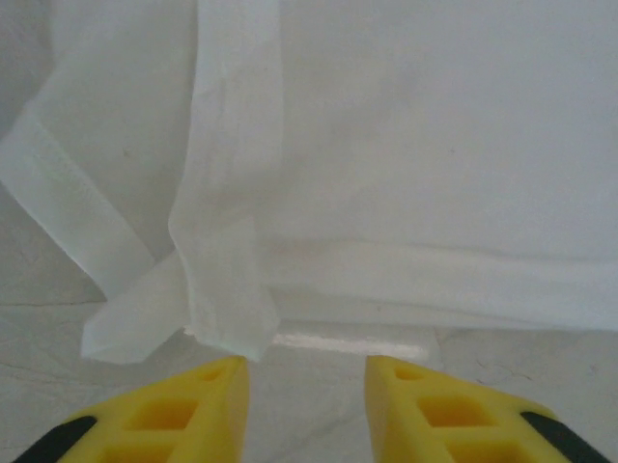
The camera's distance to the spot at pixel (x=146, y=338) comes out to 14 centimetres.
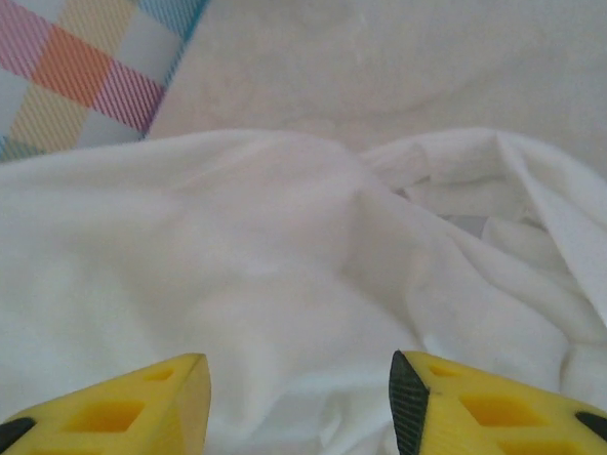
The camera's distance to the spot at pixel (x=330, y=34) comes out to 41 centimetres.
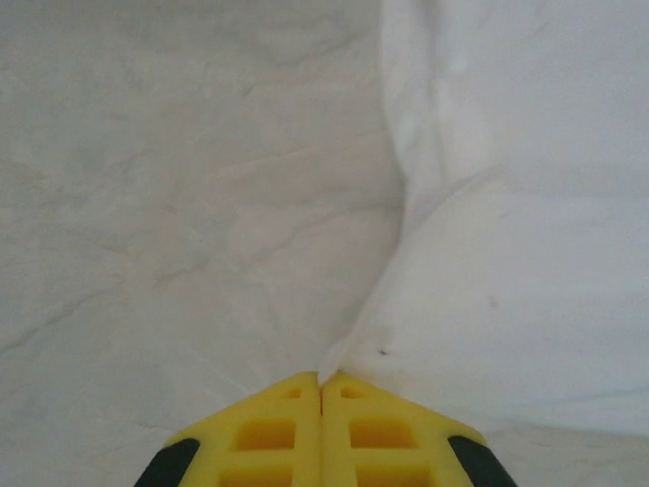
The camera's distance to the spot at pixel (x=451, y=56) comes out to 24 centimetres.
